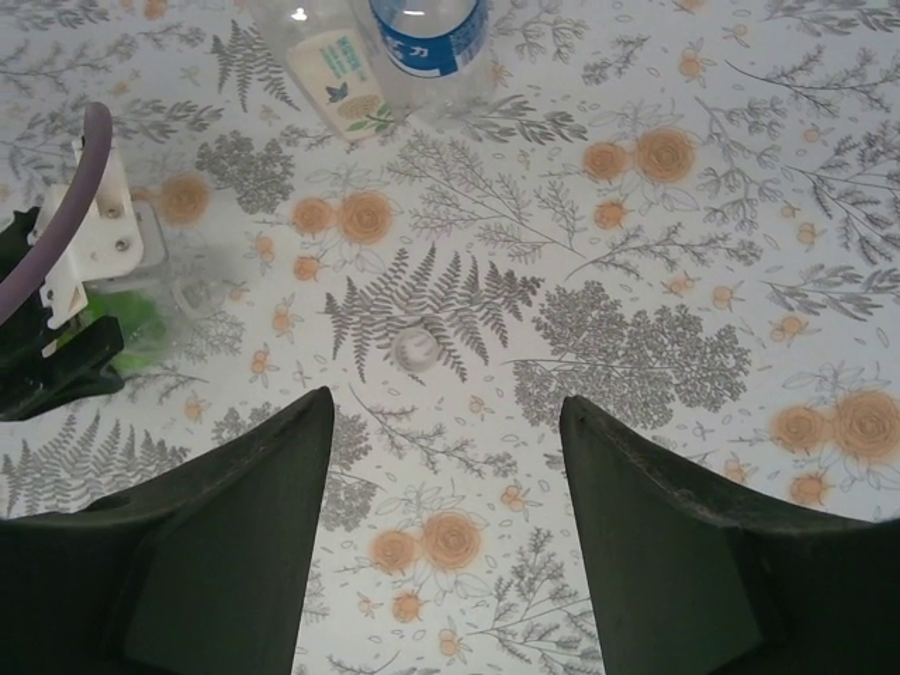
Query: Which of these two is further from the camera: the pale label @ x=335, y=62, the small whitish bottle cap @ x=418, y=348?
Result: the small whitish bottle cap
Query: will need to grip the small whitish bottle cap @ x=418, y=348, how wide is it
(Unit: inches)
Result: approx. 1.3 inches
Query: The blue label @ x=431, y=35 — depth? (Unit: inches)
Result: approx. 11.6 inches
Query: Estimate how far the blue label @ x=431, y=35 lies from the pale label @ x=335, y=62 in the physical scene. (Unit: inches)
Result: approx. 2.3 inches
